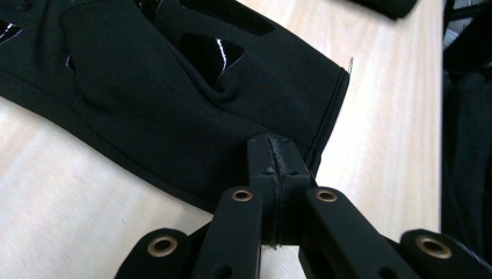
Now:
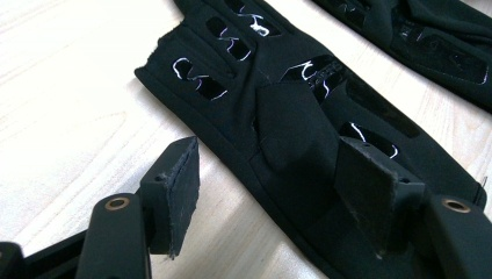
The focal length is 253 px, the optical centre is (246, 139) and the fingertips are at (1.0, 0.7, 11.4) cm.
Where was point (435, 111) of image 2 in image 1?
[311, 14]
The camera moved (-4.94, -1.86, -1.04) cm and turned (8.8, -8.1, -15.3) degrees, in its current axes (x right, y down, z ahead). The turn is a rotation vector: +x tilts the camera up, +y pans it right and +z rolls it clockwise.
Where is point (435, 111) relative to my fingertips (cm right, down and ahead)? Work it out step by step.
Match in image 1: (311, 14)
Lens distortion: small
With the camera's turn undone = (311, 14) rotated by (-8.8, 8.1, 15.3) degrees = (372, 79)
Shift in x = 372 − 435 = -63 px
Pixels from centre = 372 − 246 = 126 px
Depth = (focal length × move right − pixels from centre × move ahead) ÷ shift = (253 × (-4.94) − 126 × (-1.04)) ÷ (-63) = (-1249.82 − (-131.04)) ÷ (-63) = -1118.78 ÷ (-63) = 17.8 cm
Right of the camera ≈ 13.5 cm
Down from the camera ≈ -2.0 cm
Offset = (right, down, depth) − fingertips = (13.5, -2.0, 17.8) − (1.0, 0.7, 11.4) = (12.5, -2.7, 6.4) cm
Between the fingers? no
